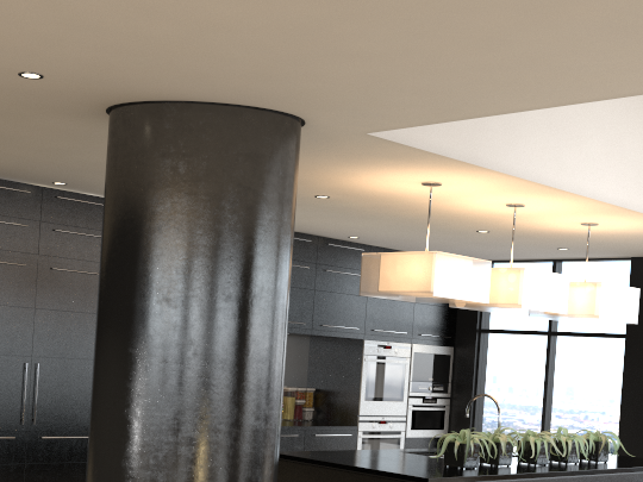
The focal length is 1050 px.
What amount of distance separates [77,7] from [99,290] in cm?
166

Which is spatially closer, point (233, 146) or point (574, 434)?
point (233, 146)

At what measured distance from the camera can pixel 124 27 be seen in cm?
364

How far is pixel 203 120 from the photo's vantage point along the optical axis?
4649 mm

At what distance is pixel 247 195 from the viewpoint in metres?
4.66

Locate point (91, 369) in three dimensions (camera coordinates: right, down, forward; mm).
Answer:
(-1694, 939, 7585)

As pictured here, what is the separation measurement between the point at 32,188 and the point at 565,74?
14.4 feet

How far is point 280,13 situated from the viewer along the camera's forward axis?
11.3 feet

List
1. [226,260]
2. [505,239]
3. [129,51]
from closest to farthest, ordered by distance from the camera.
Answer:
[129,51]
[226,260]
[505,239]

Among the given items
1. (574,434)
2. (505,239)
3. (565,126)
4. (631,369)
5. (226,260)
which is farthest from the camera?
(631,369)

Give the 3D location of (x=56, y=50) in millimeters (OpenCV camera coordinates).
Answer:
(-989, -709, 3950)

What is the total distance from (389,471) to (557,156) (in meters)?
2.14

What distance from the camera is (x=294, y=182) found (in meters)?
4.86

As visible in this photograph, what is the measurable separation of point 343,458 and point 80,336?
2.41m

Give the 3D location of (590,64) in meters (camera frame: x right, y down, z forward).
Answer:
(0.92, -0.60, 3.85)

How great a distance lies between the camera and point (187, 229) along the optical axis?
4596 millimetres

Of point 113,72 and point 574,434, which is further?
point 574,434

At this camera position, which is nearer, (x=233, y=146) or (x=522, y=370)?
(x=233, y=146)

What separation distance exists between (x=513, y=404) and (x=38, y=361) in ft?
16.7

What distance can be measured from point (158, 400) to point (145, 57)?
1.47m

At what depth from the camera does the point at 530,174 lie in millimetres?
6188

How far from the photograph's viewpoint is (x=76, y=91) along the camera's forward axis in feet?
15.0

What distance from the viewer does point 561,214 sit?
7432 mm
